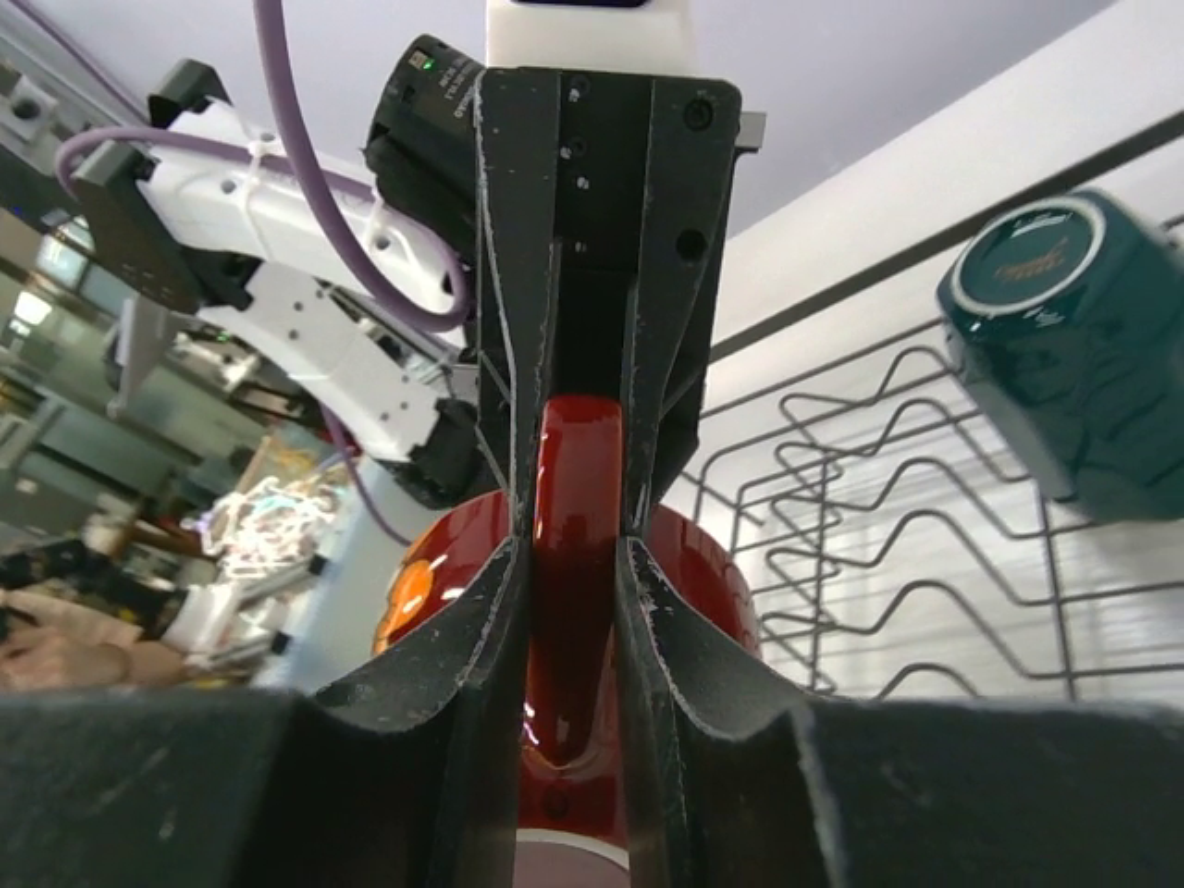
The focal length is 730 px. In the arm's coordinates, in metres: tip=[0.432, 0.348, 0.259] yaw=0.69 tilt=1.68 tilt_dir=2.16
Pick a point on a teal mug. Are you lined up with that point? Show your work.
Teal mug: at (1083, 343)
Going straight down, the gripper lands at: (573, 548)
Offset right in the picture ≈ 0.111 m
Offset up in the picture ≈ 0.091 m
Picture right, in the arm's axes = (cos(yaw), sin(yaw)) = (cos(0.69), sin(0.69)) = (0.771, 0.637)
Picture up, in the arm's axes = (-sin(yaw), cos(yaw)) = (-0.637, 0.771)
Move = offset right · picture right + offset up · picture up = 0.111 · (0.771, 0.637) + 0.091 · (-0.637, 0.771) = (0.028, 0.141) m
Goal = tip + move = (0.432, 0.348) + (0.028, 0.141) = (0.460, 0.489) m
Length of the move = √(0.028² + 0.141²) = 0.144 m
Lined up (within 0.02 m)? 0.144 ≥ 0.02, so no
